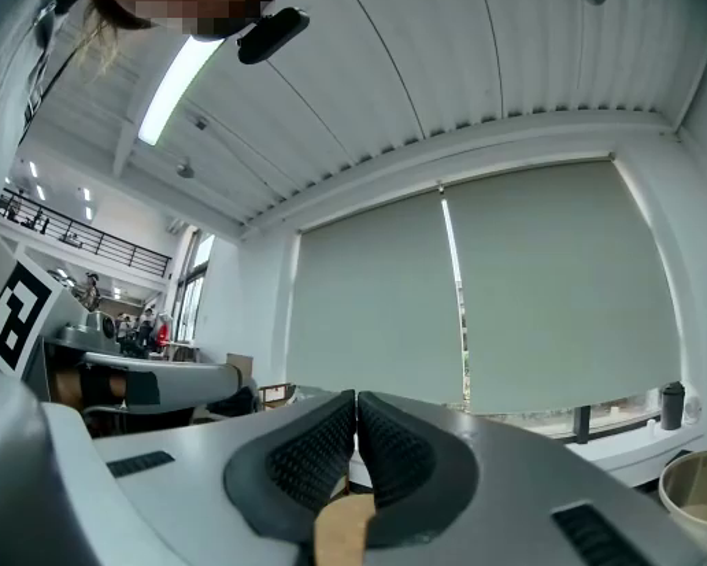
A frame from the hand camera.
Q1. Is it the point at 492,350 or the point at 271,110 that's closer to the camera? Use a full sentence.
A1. Of the point at 271,110 and the point at 492,350, the one nearer the lens is the point at 492,350.

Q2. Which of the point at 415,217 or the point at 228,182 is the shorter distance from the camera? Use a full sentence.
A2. Looking at the point at 415,217 and the point at 228,182, what sits nearer the lens is the point at 415,217.

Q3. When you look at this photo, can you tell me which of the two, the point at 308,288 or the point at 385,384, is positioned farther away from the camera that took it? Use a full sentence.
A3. Checking the point at 308,288 against the point at 385,384, the farther from the camera turns out to be the point at 308,288.

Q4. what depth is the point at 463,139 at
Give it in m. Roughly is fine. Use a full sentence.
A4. Measured from the camera, the point at 463,139 is 1.5 m away.

